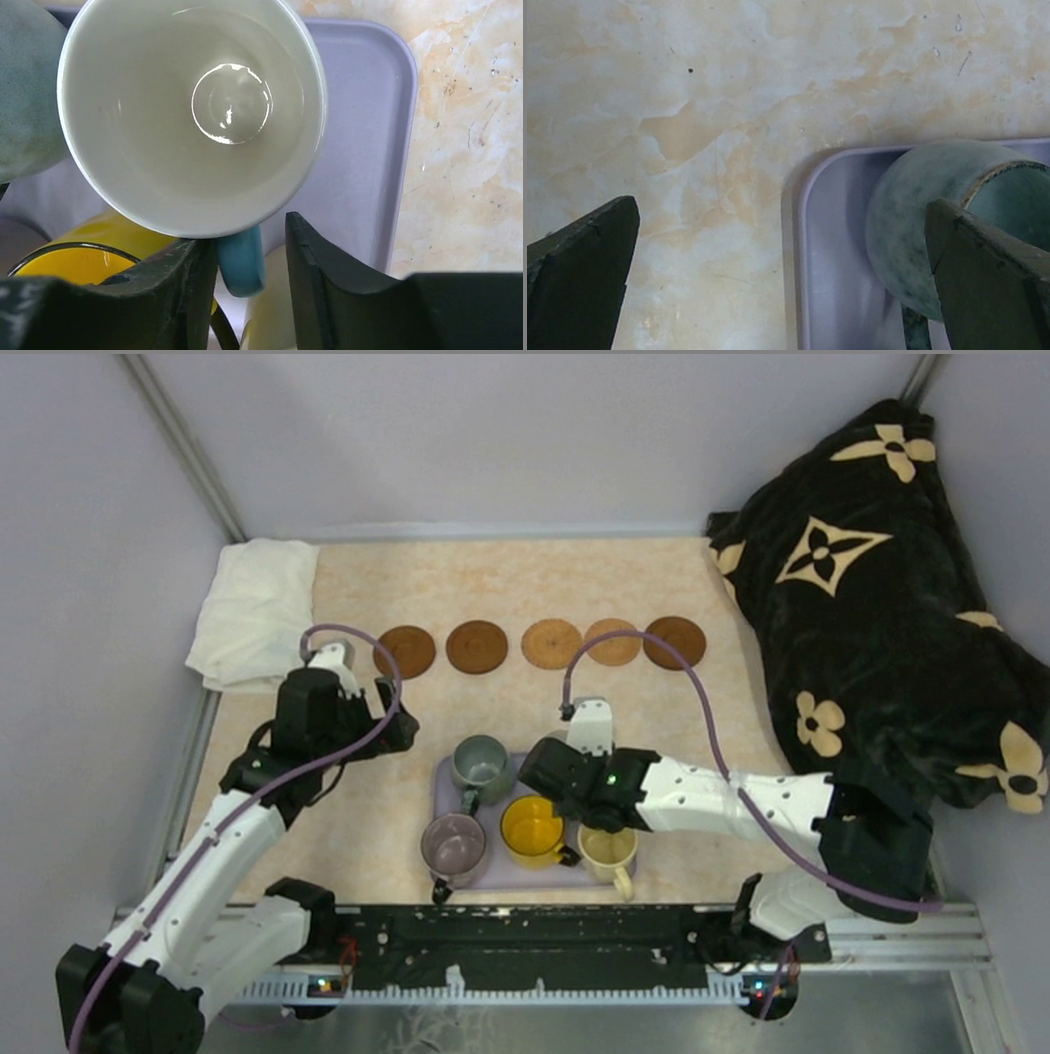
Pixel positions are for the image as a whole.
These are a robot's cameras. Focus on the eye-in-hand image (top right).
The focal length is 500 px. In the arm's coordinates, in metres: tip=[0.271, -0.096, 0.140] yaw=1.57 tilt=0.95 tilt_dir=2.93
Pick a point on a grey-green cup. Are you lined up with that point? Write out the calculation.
Grey-green cup: pixel (899, 224)
Spot straight below the gripper: (717, 193)
Gap right in the image ≈ 0.079 m
Gap up in the image ≈ -0.014 m
Image right, in the arm's axes = (cos(yaw), sin(yaw)) = (cos(1.57), sin(1.57)) = (0.001, 1.000)
Image up, in the arm's axes = (-sin(yaw), cos(yaw)) = (-1.000, 0.001)
Move = gap right · image right + gap up · image up = 0.079 · (0.001, 1.000) + (-0.014) · (-1.000, 0.001) = (0.014, 0.079) m
Goal = tip + move = (0.271, -0.096) + (0.014, 0.079) = (0.285, -0.017) m
Length of the move = √(0.014² + 0.079²) = 0.080 m
Lined up (within 0.02 m)? 0.080 ≥ 0.02, so no
